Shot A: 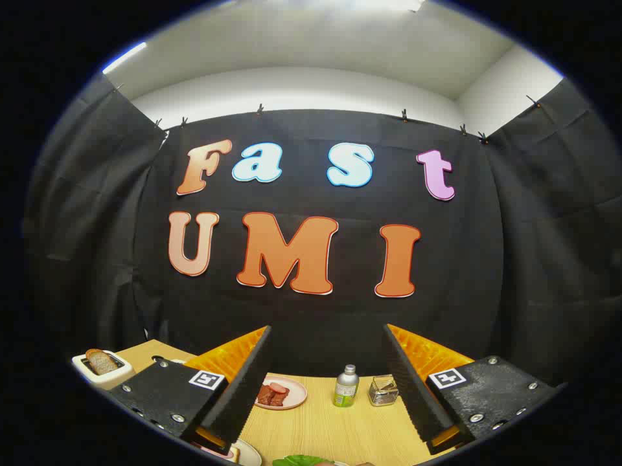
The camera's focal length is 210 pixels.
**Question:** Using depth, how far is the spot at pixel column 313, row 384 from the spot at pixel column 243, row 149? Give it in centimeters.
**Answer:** 121 cm

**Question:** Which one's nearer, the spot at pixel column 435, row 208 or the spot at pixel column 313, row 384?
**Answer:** the spot at pixel column 313, row 384

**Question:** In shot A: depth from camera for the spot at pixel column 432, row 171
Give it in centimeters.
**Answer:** 83 cm

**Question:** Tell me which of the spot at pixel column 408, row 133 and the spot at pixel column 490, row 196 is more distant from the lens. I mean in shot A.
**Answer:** the spot at pixel column 408, row 133

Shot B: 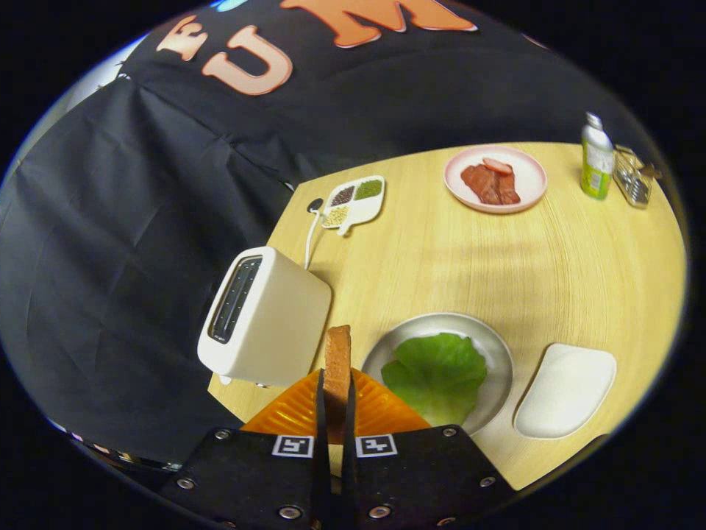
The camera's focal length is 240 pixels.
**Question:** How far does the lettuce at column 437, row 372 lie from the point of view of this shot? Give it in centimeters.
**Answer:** 25 cm

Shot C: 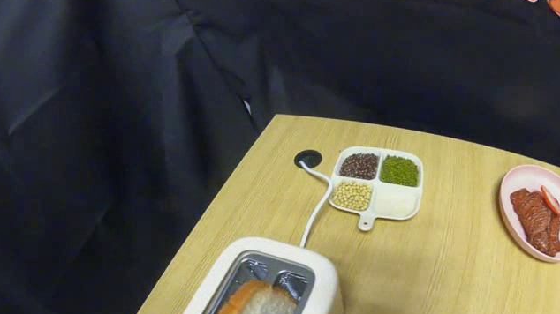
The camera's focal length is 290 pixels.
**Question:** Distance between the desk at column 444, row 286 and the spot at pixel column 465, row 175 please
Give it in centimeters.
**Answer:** 24 cm

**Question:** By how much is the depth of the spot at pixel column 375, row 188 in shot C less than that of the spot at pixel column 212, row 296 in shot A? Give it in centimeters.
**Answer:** 33 cm

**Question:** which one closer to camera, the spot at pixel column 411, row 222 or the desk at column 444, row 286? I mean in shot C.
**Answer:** the desk at column 444, row 286

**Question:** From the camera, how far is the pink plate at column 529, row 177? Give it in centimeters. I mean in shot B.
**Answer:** 33 cm

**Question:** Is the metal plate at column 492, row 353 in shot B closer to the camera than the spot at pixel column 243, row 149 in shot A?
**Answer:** yes

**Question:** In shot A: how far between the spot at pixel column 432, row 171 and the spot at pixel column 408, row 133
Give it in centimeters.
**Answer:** 29 cm

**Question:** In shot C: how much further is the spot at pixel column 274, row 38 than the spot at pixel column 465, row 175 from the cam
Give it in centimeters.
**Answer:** 33 cm

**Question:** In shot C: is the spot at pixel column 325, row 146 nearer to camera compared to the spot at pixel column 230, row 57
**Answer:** yes

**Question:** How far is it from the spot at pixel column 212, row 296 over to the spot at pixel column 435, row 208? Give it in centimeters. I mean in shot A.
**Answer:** 103 cm

